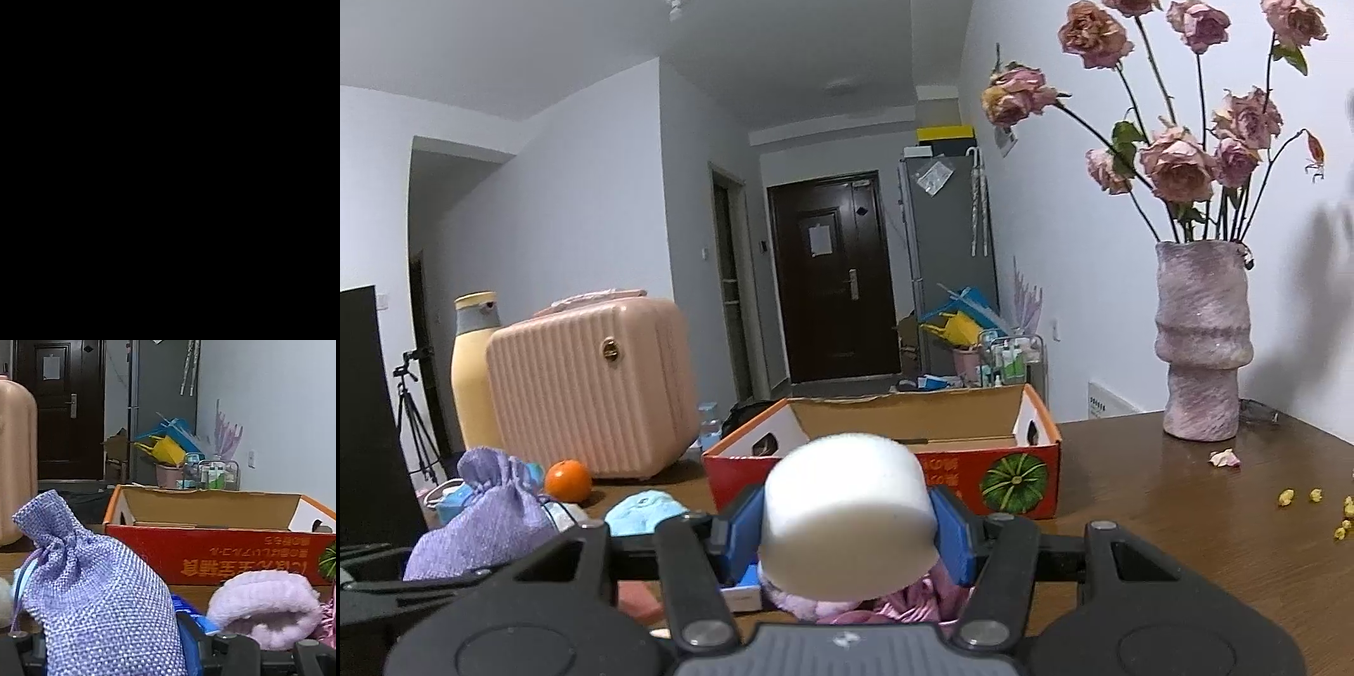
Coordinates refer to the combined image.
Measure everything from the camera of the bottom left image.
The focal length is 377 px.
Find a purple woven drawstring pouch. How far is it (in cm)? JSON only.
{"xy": [106, 618], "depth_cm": 11.4}
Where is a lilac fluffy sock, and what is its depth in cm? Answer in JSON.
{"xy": [264, 611], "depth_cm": 28.7}
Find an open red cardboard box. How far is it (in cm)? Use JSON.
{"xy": [231, 547], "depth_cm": 40.9}
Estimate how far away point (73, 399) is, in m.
4.579
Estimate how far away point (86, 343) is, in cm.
437.2
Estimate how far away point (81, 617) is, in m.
0.115
